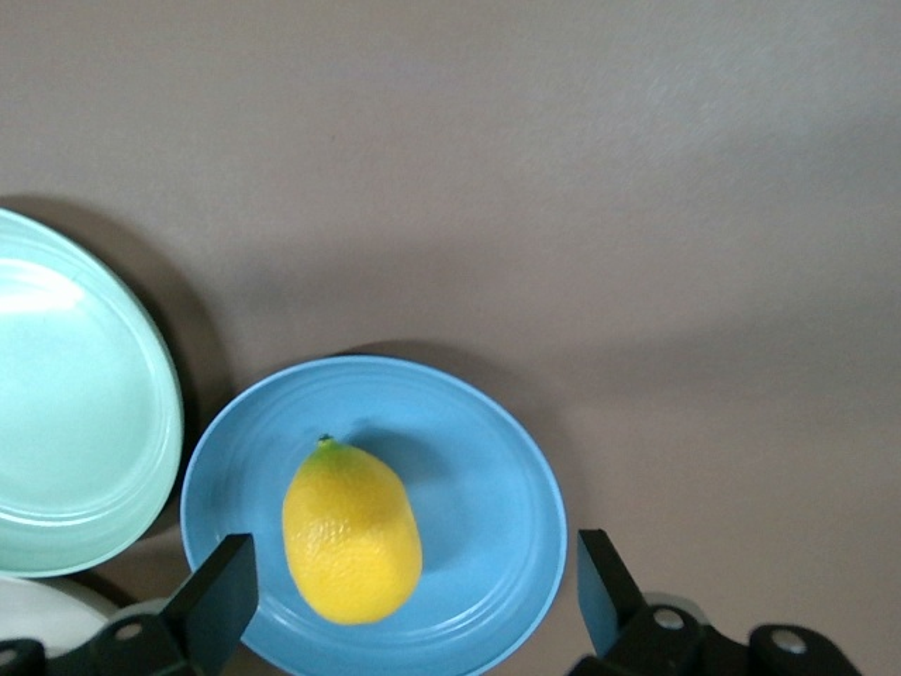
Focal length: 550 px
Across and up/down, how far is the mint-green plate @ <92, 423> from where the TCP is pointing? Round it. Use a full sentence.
The horizontal and vertical correction to target the mint-green plate @ <92, 423> is 0.18 meters left and 0.00 meters up.

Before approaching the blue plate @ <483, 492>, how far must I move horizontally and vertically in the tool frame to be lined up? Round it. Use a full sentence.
It's 0.03 meters right and 0.03 meters down in the gripper's frame.

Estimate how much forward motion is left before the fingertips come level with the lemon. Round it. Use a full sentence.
Counting only the direction the gripper points, the lemon is ahead of the jaw tips by 0.07 meters.

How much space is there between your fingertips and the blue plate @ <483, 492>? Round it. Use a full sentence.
The Euclidean distance from the gripper fingertips to the blue plate @ <483, 492> is 0.12 meters.

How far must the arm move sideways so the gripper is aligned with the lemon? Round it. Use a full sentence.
Measured sideways from the fingers, the position of the lemon is 0.03 meters left.

